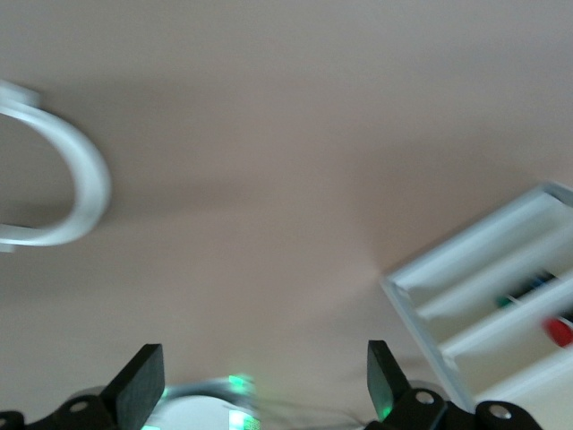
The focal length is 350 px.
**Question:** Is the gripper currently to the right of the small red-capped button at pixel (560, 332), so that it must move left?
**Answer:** No

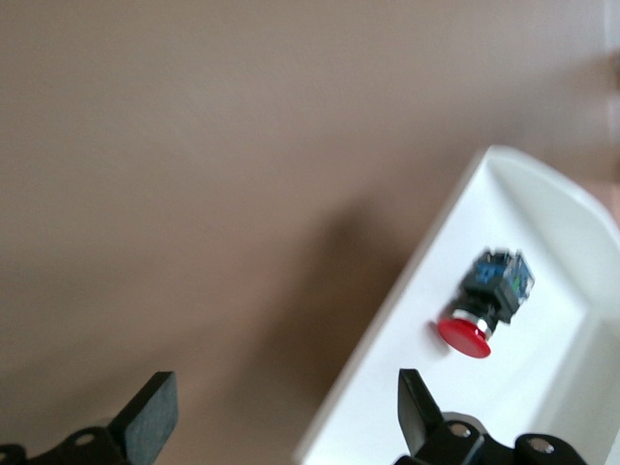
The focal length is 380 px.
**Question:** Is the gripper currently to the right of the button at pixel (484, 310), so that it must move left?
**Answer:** No

